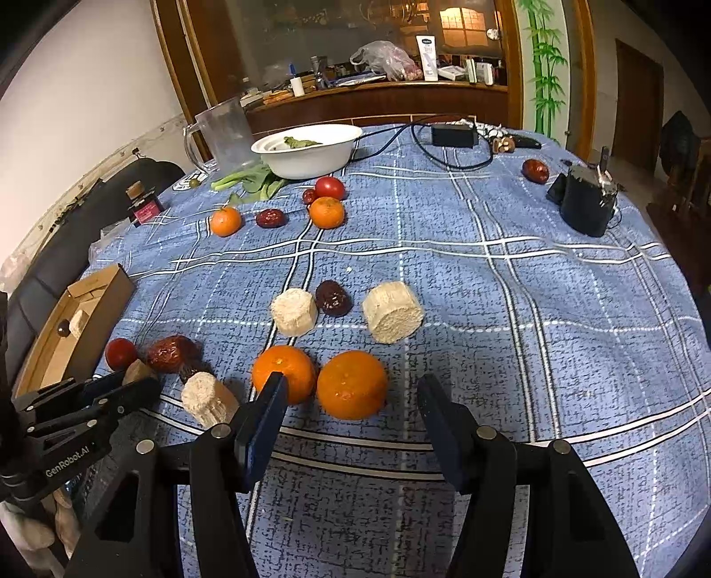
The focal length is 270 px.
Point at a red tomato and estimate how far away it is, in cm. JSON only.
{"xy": [327, 185], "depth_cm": 26.3}
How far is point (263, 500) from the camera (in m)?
0.106
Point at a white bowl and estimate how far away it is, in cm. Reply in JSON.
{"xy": [314, 161], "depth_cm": 29.8}
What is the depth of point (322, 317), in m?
0.179
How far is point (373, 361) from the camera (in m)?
0.125
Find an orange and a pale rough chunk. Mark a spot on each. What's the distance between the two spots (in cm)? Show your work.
Orange: at (351, 388), depth ~ 11.6 cm
Pale rough chunk: at (393, 314), depth ~ 14.0 cm
Offset in the image plane ~ 3.9 cm
Depth offset = 14.0 - 11.6 = 2.4 cm
Total distance = sqrt(offset in the image plane**2 + depth offset**2) = sqrt(3.9**2 + 2.4**2) = 4.6 cm
